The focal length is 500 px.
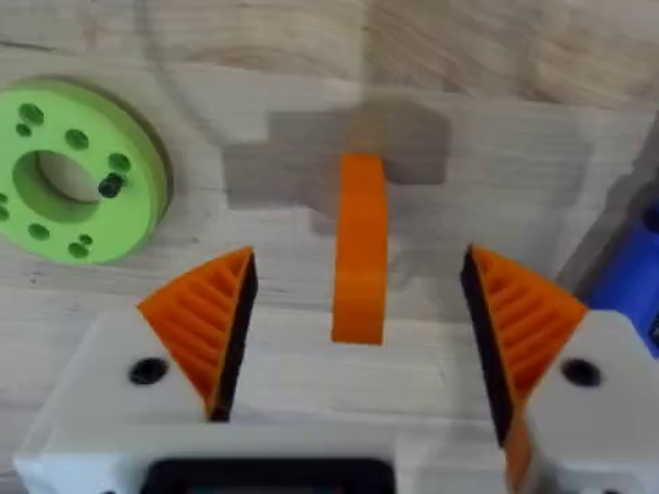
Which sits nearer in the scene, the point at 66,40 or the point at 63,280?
the point at 66,40

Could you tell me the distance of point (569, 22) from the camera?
0.20 m

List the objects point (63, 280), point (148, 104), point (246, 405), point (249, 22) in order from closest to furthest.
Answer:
point (249, 22), point (148, 104), point (63, 280), point (246, 405)

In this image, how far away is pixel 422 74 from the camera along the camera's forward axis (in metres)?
0.22

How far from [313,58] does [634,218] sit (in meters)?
0.18

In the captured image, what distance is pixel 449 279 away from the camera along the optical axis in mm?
281

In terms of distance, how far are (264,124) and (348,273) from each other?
0.09 metres

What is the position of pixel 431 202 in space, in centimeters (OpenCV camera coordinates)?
(5.2, -2.3, 25.3)

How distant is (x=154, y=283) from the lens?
0.952 ft

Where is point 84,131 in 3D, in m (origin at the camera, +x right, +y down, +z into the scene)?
(-0.104, -0.049, 0.217)

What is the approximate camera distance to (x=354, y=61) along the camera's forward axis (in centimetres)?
21.6

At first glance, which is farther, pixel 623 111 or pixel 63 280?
pixel 63 280

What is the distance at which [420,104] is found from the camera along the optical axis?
226 mm

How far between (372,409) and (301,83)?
8.93 inches

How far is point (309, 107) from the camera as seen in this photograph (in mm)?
228

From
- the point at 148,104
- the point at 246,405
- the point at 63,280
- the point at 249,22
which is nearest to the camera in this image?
the point at 249,22

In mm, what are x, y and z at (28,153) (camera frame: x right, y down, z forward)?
(-135, -42, 231)

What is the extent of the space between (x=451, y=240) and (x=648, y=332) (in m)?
0.11

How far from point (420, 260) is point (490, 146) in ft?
0.24

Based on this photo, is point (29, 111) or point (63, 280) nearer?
point (29, 111)

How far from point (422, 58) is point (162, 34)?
0.11 meters

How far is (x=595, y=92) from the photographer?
21.9cm

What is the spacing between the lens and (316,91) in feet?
0.73
